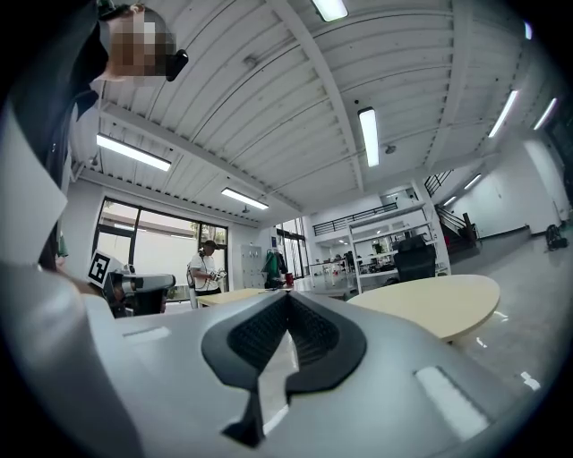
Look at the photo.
<question>Along the viewing direction, how far away is pixel (325,131)? Tell me briefly.</question>
<answer>The depth is 5.9 ft.</answer>
<question>Camera-to-pixel (401,176) range? Tell me briefly.</question>
<answer>Close to 9.3 ft.</answer>
<question>Pixel (251,210) closer than pixel (197,199)?</question>
<answer>Nope.</answer>
<question>So is pixel (224,212) further from the camera than 8 ft, would you say?</question>
<answer>Yep.</answer>
<question>What distance is pixel (223,211) from the camera at? Tell me briefly.</question>
<answer>Somewhere near 12.9 ft.</answer>
